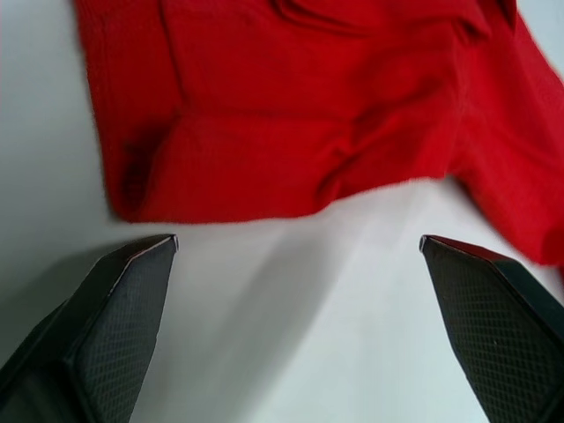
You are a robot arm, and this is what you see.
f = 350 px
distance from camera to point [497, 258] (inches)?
2.9 inches
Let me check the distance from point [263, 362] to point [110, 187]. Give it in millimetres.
70 millimetres
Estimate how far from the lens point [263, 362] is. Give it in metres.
0.108 metres
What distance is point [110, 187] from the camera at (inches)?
3.7 inches
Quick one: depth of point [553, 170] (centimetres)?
21.2 centimetres
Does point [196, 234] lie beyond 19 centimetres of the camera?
No
